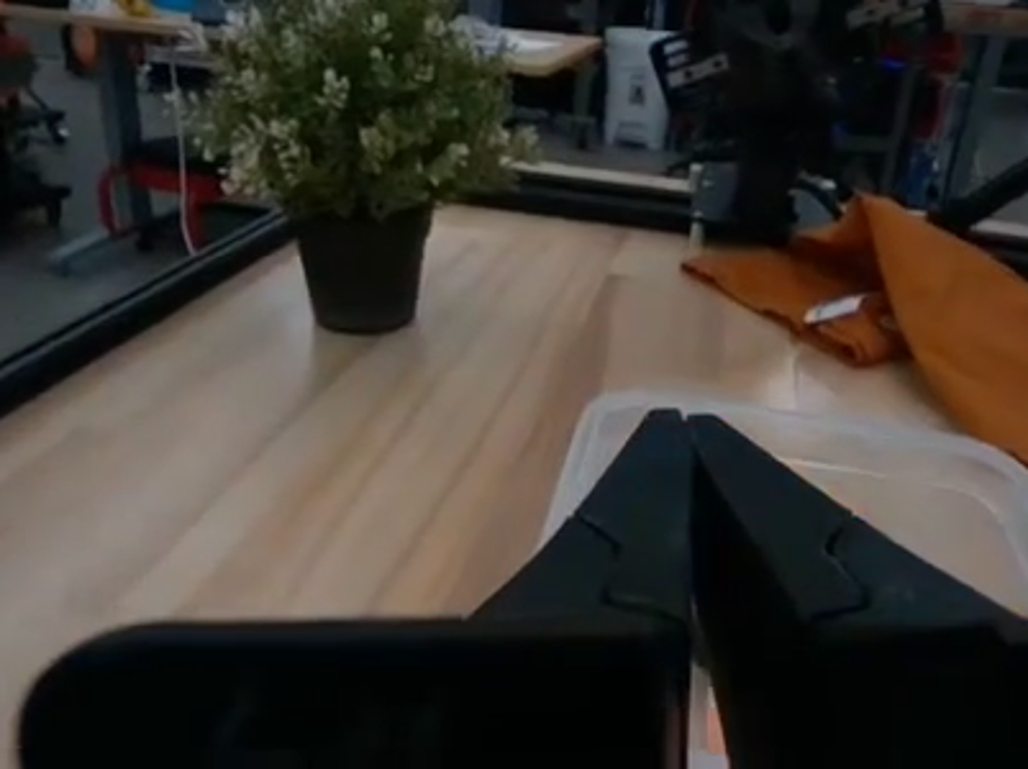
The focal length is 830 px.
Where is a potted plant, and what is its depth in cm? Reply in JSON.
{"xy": [352, 106], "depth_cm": 41.9}
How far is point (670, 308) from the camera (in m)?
0.60
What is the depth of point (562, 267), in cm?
65.1
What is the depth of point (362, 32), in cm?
41.8
